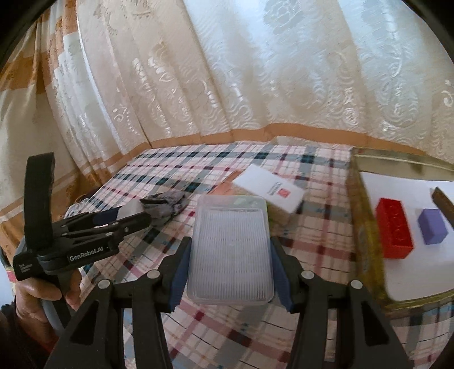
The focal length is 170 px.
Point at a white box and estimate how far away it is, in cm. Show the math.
Pixel: (269, 191)
Edges: (241, 173), (301, 203)
Span in the image = √((301 − 241)² + (203 − 173)²) = 67 px
True span ≈ 7.7 cm
Depth = focal length × true span / span in the image = 170 × 7.7 / 67 = 19.5 cm
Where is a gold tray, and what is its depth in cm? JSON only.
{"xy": [366, 236], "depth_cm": 10.9}
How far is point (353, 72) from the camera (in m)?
0.162
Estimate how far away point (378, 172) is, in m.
0.181
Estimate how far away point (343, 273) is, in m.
0.124
